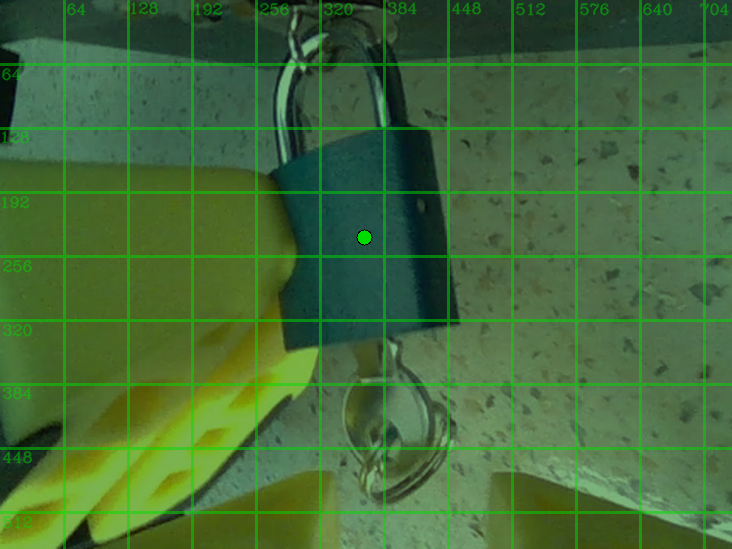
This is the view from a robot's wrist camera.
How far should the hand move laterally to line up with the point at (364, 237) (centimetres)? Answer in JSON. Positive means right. {"right_cm": -0.6}
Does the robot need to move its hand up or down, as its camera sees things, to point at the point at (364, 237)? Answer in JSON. {"result": "up"}
